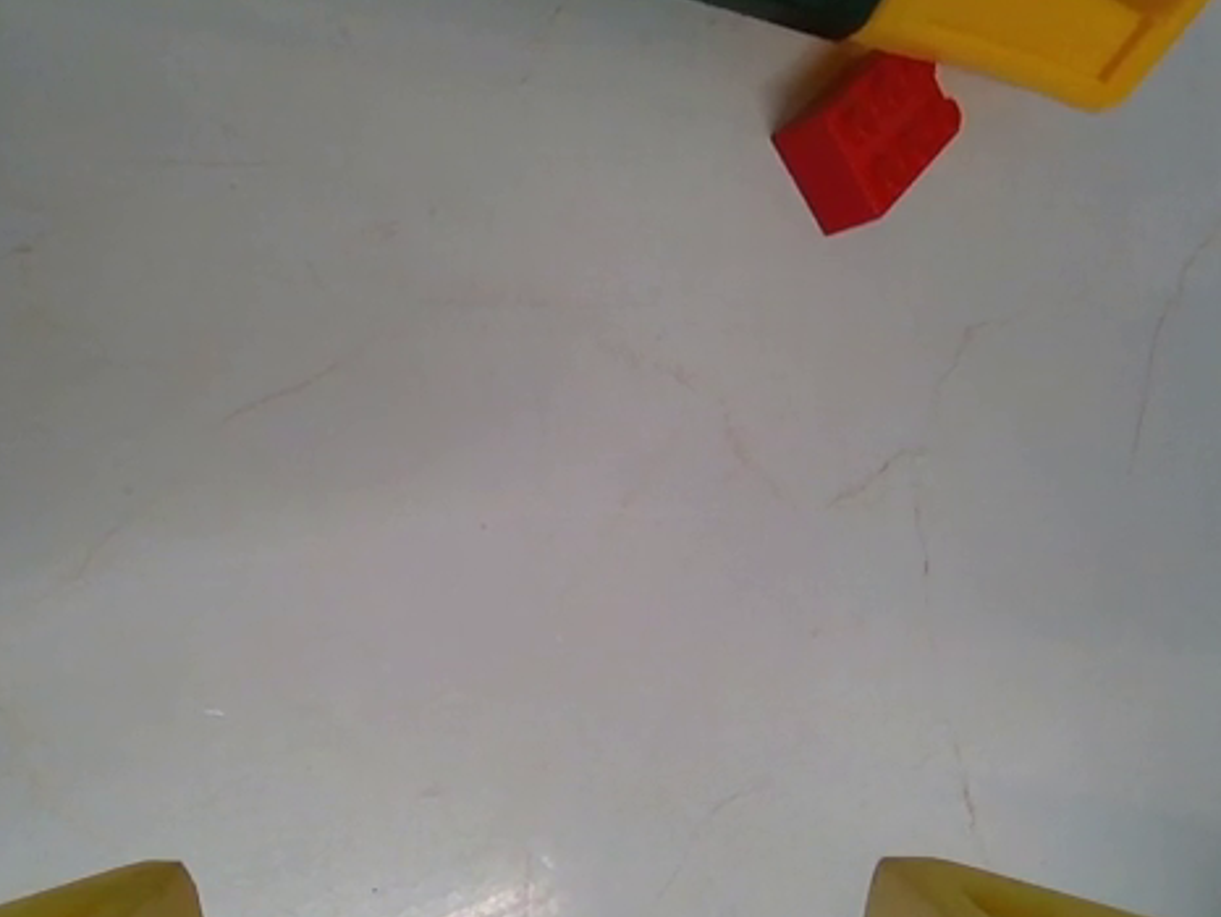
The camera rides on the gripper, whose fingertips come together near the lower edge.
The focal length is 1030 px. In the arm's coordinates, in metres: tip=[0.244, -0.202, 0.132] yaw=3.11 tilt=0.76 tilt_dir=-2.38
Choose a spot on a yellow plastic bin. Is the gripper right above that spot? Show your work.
Yellow plastic bin: at (1075, 32)
Where the gripper would land: (182, 757)
Error right in the picture: about 0.229 m
Error up in the picture: about 0.184 m
Picture right, in the arm's axes = (cos(yaw), sin(yaw)) = (cos(3.11), sin(3.11)) = (-1.000, 0.032)
Picture up, in the arm's axes = (-sin(yaw), cos(yaw)) = (-0.032, -1.000)
Move = error right * picture right + error up * picture up = 0.229 * (-1.000, 0.032) + 0.184 * (-0.032, -1.000) = (-0.235, -0.177) m
New position = tip + move = (0.244, -0.202) + (-0.235, -0.177) = (0.009, -0.379) m
Length of the move = sqrt((-0.235)^2 + (-0.177)^2) = 0.294 m
Lined up (within 0.02 m)? 0.294 >= 0.02, so no
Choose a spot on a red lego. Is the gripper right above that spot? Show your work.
Red lego: at (871, 137)
Where the gripper would land: (182, 757)
Error right in the picture: about 0.169 m
Error up in the picture: about 0.148 m
Picture right, in the arm's axes = (cos(yaw), sin(yaw)) = (cos(3.11), sin(3.11)) = (-1.000, 0.032)
Picture up, in the arm's axes = (-sin(yaw), cos(yaw)) = (-0.032, -1.000)
Move = error right * picture right + error up * picture up = 0.169 * (-1.000, 0.032) + 0.148 * (-0.032, -1.000) = (-0.174, -0.143) m
New position = tip + move = (0.244, -0.202) + (-0.174, -0.143) = (0.070, -0.345) m
Length of the move = sqrt((-0.174)^2 + (-0.143)^2) = 0.225 m
Lined up (within 0.02 m)? 0.225 >= 0.02, so no
